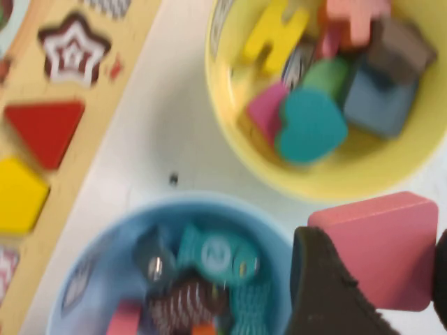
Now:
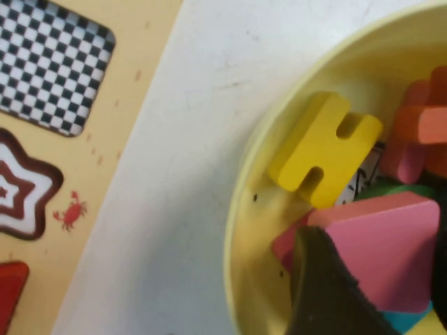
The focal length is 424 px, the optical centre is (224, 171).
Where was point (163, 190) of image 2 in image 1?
[173, 63]
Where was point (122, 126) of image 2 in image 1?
[149, 17]
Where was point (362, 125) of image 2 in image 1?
[297, 12]
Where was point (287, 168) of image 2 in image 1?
[250, 37]
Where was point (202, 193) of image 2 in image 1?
[199, 67]
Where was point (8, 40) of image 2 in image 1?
out of view
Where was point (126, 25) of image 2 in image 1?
out of view
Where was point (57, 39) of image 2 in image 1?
out of view
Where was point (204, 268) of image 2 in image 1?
[199, 121]
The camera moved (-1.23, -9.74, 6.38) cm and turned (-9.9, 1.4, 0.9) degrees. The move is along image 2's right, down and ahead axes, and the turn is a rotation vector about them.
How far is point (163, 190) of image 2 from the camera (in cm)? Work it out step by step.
Match in image 1: (173, 63)
Lens distortion: small
Corrected for the turn = (173, 63) rotated by (9.9, -1.4, -0.9) degrees = (157, -19)
Shift in y = -19 - 190 = -209 px
Pixels from centre = -19 - 171 = -190 px
Depth = (focal length * move down - pixels from centre * move ahead) / shift = (424 * (-9.74) - (-190) * 6.38) / (-209) = (-4129.76 - (-1212.2)) / (-209) = -2917.56 / (-209) = 14.0 cm
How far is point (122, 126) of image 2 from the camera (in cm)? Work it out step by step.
Match in image 1: (149, 17)
Lens distortion: small
Corrected for the turn = (149, 17) rotated by (9.9, -1.4, -0.9) degrees = (128, -72)
Shift in y = -72 - 126 = -198 px
Pixels from centre = -72 - 171 = -243 px
Depth = (focal length * move down - pixels from centre * move ahead) / shift = (424 * (-9.74) - (-243) * 6.38) / (-198) = (-4129.76 - (-1550.34)) / (-198) = -2579.42 / (-198) = 13.0 cm
